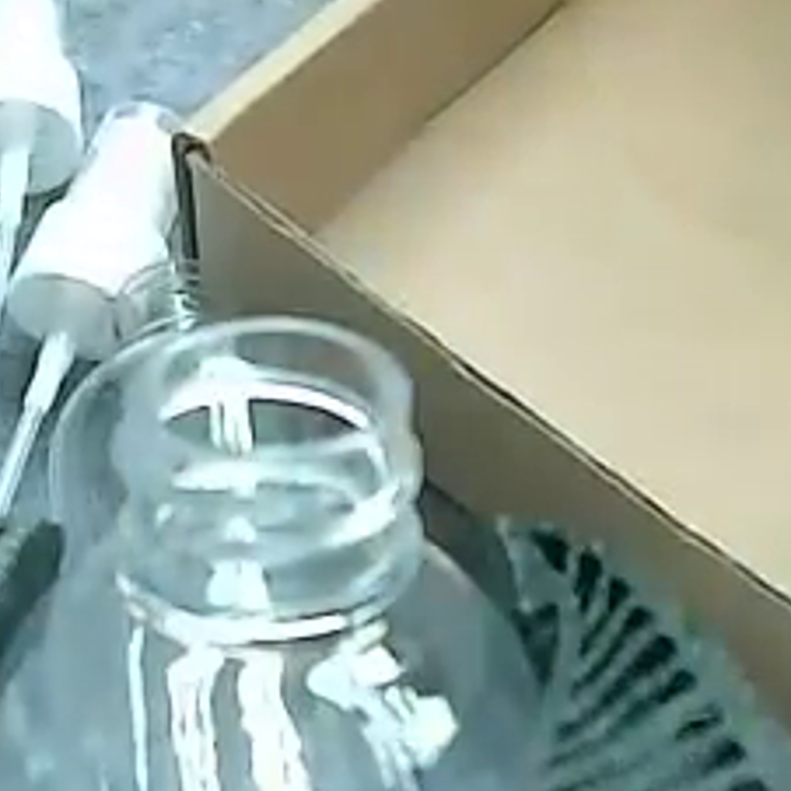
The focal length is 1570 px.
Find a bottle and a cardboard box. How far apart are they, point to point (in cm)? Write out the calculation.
Bottle: pixel (257, 754), depth ≈ 10.1 cm
Cardboard box: pixel (677, 152), depth ≈ 28.2 cm
Difference in the image plane ≈ 8.3 cm
Depth difference = 28.2 - 10.1 = 18.1 cm
Total distance = √(difference in the image plane² + depth difference²) = √(8.3² + 18.1²) = 19.9 cm
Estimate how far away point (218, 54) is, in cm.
30.1
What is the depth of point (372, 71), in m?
0.257
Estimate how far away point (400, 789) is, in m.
0.100
